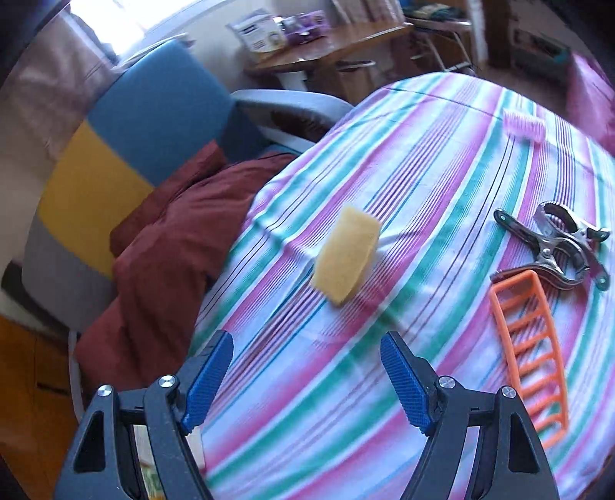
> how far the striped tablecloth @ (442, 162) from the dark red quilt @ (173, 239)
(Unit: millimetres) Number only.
292
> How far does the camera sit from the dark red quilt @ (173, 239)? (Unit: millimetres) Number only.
229
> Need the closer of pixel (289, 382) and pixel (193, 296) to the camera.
pixel (289, 382)
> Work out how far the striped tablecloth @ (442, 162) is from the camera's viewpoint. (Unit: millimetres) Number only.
191
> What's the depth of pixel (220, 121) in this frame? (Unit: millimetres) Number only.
444
